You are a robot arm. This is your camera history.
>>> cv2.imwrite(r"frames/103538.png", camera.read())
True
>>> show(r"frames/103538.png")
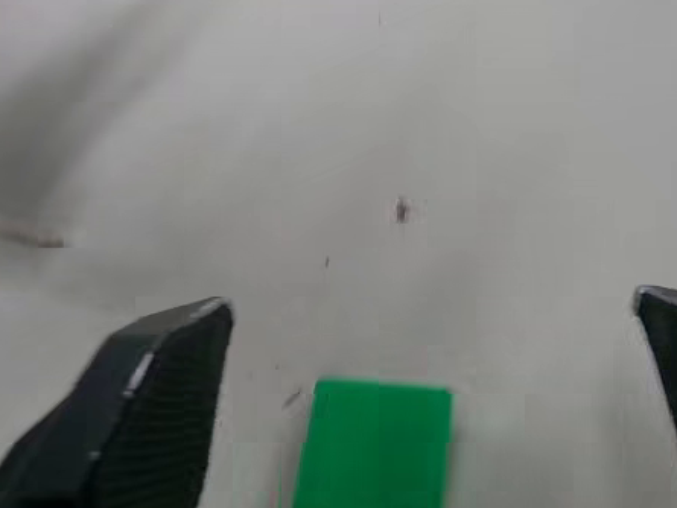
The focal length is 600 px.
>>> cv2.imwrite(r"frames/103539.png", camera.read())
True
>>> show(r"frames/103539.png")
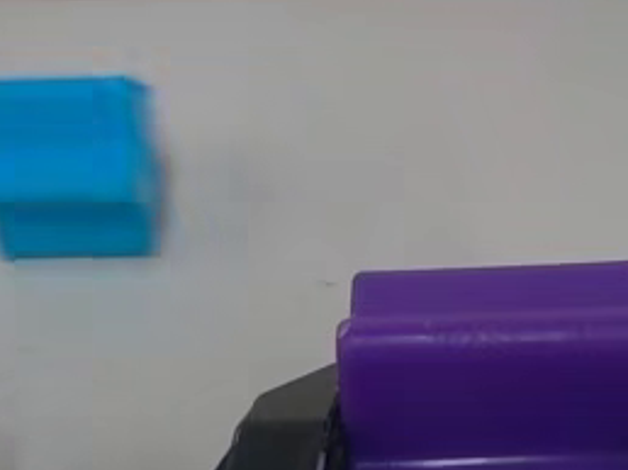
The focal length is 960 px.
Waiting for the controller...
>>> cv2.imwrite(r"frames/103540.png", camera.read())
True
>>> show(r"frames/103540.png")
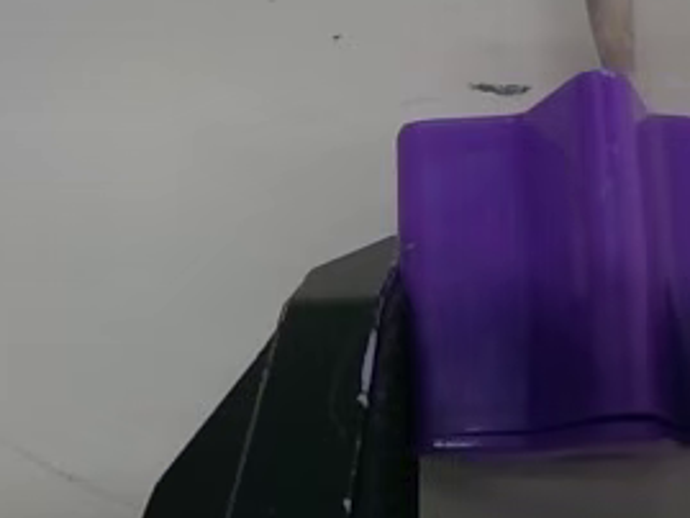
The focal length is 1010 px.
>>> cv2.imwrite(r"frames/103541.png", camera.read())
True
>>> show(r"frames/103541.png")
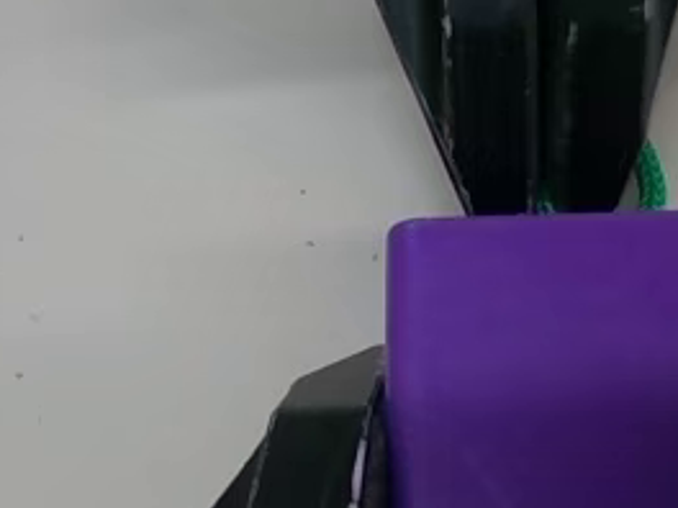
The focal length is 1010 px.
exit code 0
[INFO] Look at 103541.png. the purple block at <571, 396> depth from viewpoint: 76 millimetres
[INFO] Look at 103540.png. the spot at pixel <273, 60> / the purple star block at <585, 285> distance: 49 millimetres
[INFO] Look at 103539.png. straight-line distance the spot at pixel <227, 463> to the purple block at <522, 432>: 24 millimetres
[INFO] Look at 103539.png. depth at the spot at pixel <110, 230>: 197 millimetres
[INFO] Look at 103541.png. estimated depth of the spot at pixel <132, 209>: 113 millimetres
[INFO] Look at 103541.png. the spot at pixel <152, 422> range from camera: 104 millimetres
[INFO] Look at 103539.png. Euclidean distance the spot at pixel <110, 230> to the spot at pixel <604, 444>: 137 millimetres
